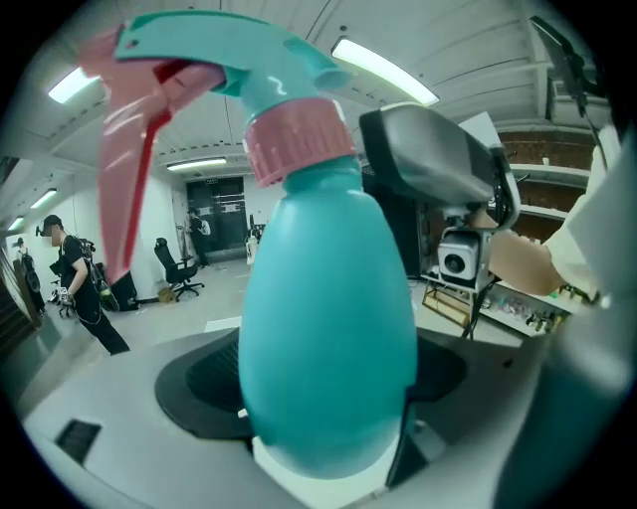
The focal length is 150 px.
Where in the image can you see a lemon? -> lemon not found
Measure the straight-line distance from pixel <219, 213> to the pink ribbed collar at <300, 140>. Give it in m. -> 5.20 meters
